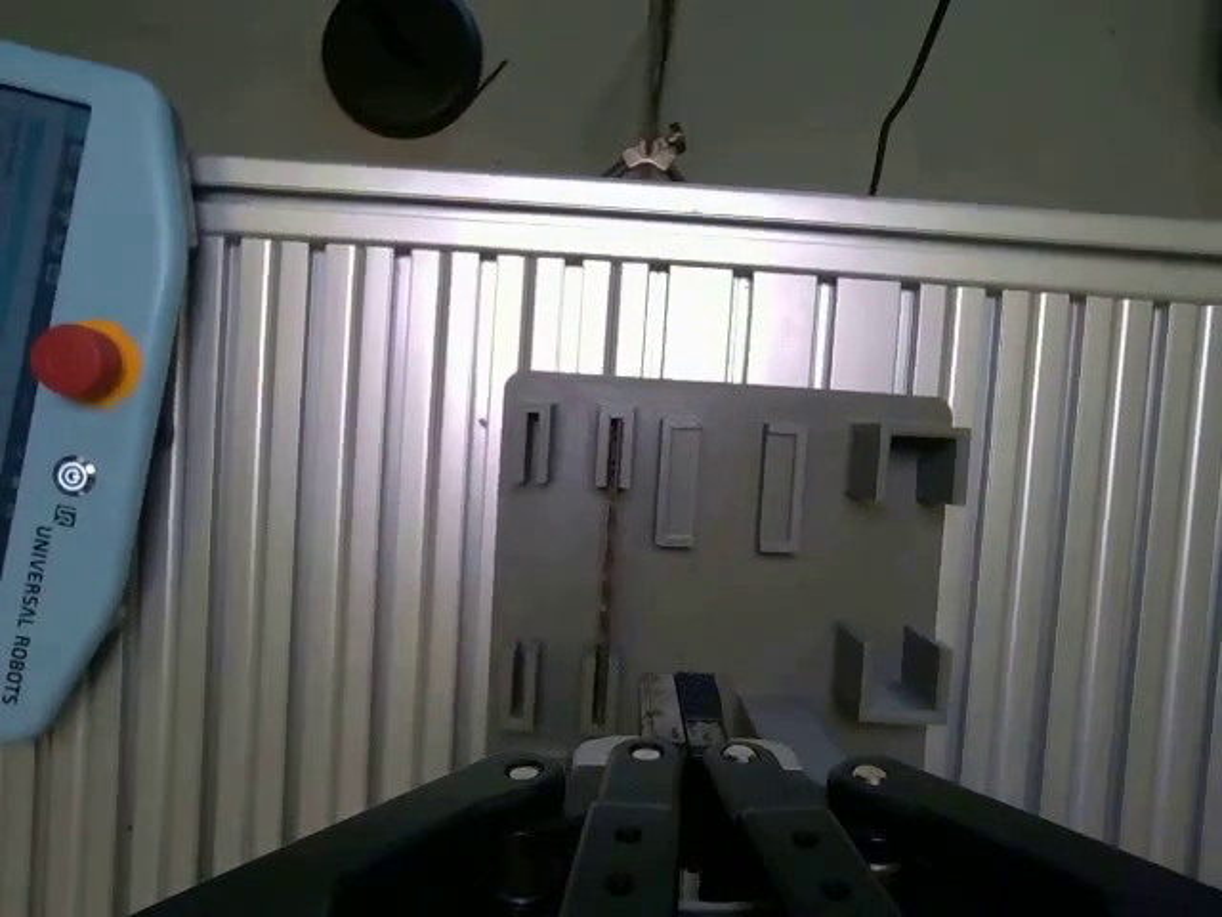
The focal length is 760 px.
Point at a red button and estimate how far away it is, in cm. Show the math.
Position in the image: (73, 358)
Edge pixels: (76, 325), (76, 400)
Span in pixels = 400 - 325 = 75 px
Actual span: about 3.0 cm
Depth = focal length * actual span / span in pixels = 760 * 3.0 / 75 = 30.4 cm
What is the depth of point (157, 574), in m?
0.353
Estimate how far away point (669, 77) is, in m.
1.127
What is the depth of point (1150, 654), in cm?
35.6
